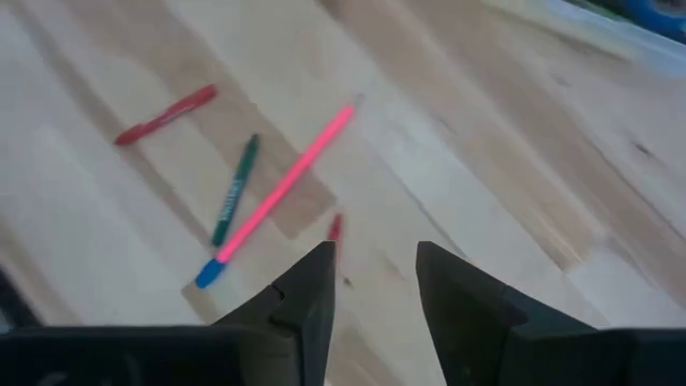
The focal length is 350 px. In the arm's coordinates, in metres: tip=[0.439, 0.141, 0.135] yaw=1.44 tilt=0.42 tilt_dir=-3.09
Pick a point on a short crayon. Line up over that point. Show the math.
Short crayon: pixel (233, 204)
Where the gripper would land: (373, 230)
Error right in the image ≈ -0.104 m
Error up in the image ≈ 0.019 m
Image right, in the arm's axes = (cos(yaw), sin(yaw)) = (cos(1.44), sin(1.44)) = (0.130, 0.991)
Image up, in the arm's axes = (-sin(yaw), cos(yaw)) = (-0.991, 0.130)
Move = error right × image right + error up × image up = -0.104 × (0.130, 0.991) + 0.019 × (-0.991, 0.130) = (-0.032, -0.101) m
New position = tip + move = (0.439, 0.141) + (-0.032, -0.101) = (0.407, 0.040) m
Distance to move = √((-0.032)² + (-0.101)²) = 0.106 m
Lined up before the move (within 0.02 m)? 0.106 ≥ 0.02, so no
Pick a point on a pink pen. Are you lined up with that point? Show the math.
Pink pen: pixel (281, 193)
Where the gripper would land: (373, 230)
Error right in the image ≈ -0.068 m
Error up in the image ≈ 0.027 m
Image right, in the arm's axes = (cos(yaw), sin(yaw)) = (cos(1.44), sin(1.44)) = (0.130, 0.991)
Image up, in the arm's axes = (-sin(yaw), cos(yaw)) = (-0.991, 0.130)
Move = error right × image right + error up × image up = -0.068 × (0.130, 0.991) + 0.027 × (-0.991, 0.130) = (-0.036, -0.064) m
New position = tip + move = (0.439, 0.141) + (-0.036, -0.064) = (0.403, 0.077) m
Distance to move = √((-0.036)² + (-0.064)²) = 0.073 m
Lined up (within 0.02 m)? 0.073 ≥ 0.02, so no
